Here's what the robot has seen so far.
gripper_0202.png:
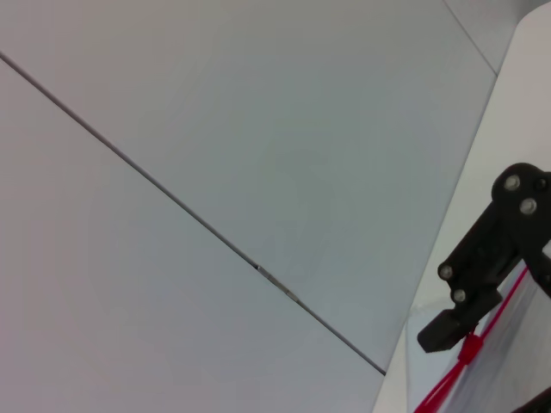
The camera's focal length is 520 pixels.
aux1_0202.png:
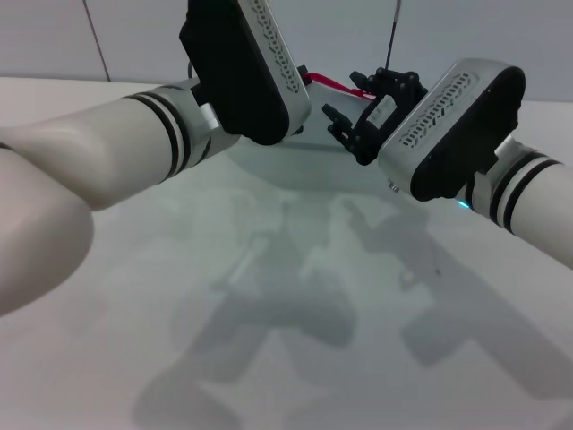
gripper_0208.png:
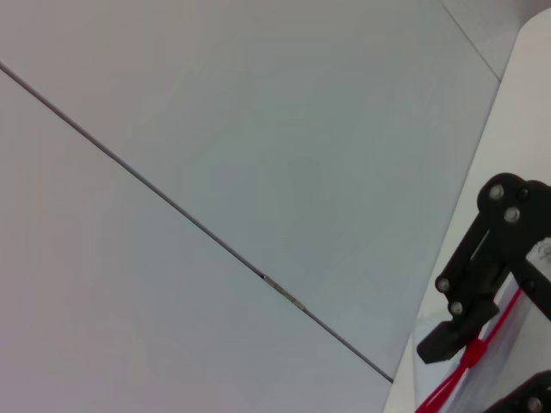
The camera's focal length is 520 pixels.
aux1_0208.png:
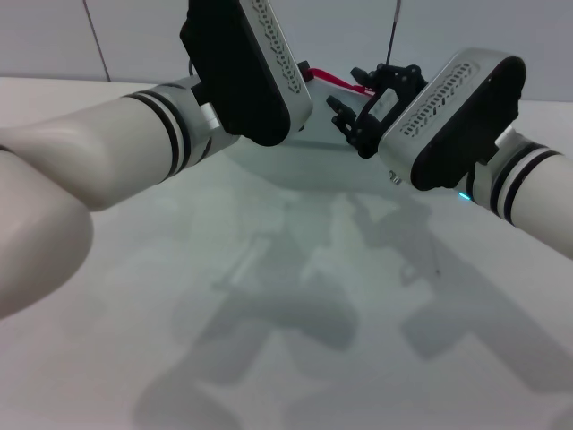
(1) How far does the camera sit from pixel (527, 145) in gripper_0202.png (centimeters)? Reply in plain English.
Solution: Somewhere near 54.3 cm.
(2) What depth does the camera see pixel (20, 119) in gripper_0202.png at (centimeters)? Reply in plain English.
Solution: 32.9 cm, roughly.
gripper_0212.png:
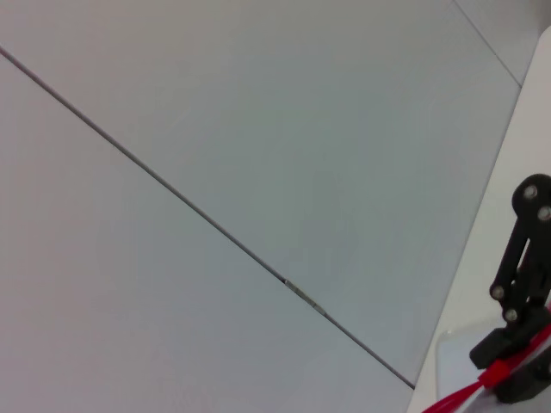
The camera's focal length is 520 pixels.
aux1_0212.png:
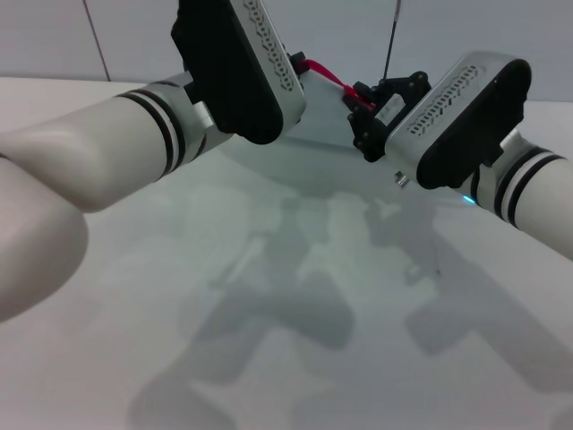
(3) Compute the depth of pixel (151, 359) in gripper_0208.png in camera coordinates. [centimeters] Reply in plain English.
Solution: Somewhere near 36.1 cm.
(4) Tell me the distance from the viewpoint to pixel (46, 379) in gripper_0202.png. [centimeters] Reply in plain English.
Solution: Somewhere near 32.2 cm.
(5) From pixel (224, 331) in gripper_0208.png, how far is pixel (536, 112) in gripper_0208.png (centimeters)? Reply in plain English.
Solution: roughly 42.2 cm
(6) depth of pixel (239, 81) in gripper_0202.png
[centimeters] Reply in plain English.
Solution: Estimated at 42.6 cm.
